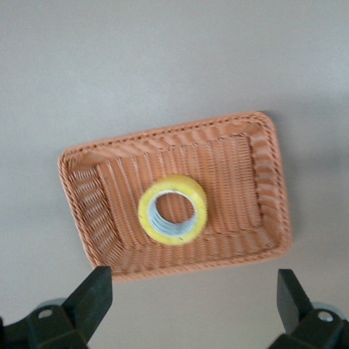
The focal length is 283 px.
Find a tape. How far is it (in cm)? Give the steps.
Pixel: (145, 211)
Edges: (142, 226), (205, 195)
Span in the image = √((205 - 142)² + (226 - 195)²) = 70 px
True span ≈ 11.6 cm
Distance from the camera = focal length · true span / span in the image = 283 · 11.6 / 70 = 46.9 cm
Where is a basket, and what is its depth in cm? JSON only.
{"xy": [269, 182], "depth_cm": 46.1}
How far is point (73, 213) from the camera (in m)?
0.46
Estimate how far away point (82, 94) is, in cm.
47.2
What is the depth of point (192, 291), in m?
0.56
